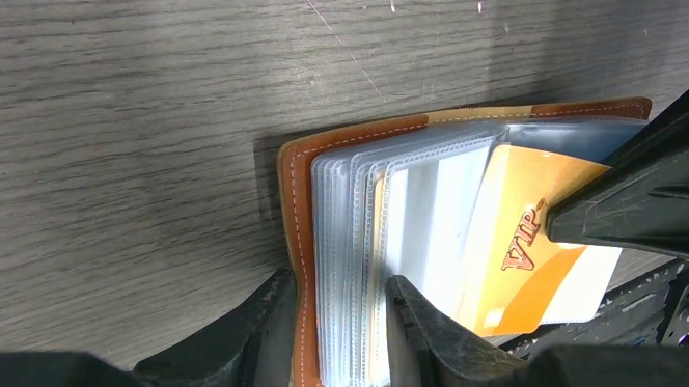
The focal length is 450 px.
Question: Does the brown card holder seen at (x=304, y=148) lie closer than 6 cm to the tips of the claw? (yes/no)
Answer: Yes.

